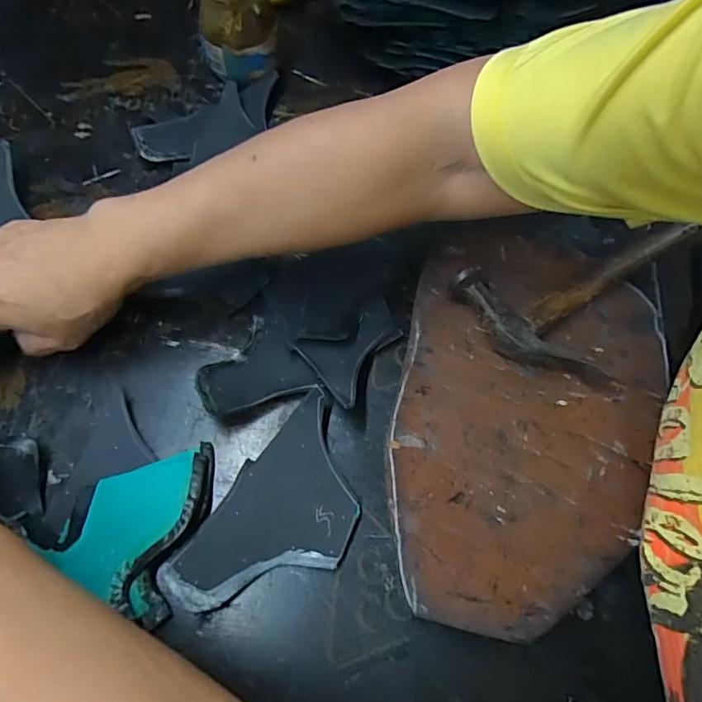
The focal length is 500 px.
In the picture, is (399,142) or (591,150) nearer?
(591,150)

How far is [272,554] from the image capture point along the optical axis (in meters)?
0.299

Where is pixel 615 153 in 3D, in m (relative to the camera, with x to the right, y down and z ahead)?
(0.119, -0.089, 0.225)

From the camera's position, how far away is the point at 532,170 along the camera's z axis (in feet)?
0.835

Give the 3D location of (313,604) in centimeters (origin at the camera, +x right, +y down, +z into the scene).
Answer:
(-2.2, 14.7, 29.0)

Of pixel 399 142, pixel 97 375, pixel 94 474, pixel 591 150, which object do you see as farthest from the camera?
pixel 97 375

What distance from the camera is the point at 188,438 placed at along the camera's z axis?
1.091 feet

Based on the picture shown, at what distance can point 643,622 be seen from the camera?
0.287 meters

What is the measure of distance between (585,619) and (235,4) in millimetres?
517

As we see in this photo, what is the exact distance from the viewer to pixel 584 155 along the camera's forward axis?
0.233 meters

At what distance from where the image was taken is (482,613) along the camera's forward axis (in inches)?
10.67

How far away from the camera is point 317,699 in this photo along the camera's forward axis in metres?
0.269

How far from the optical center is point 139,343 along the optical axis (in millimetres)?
364

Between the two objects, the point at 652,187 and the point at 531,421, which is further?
the point at 531,421

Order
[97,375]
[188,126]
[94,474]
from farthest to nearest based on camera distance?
[188,126], [97,375], [94,474]

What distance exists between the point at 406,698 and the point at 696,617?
0.495 ft

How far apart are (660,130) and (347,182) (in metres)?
0.150

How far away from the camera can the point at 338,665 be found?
276 millimetres

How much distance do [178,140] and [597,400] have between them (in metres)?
0.396

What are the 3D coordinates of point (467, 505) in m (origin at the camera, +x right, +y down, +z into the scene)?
(0.069, 0.091, 0.297)

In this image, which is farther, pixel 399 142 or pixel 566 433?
pixel 566 433

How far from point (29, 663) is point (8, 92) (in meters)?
0.521

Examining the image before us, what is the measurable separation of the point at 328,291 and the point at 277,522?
169 millimetres
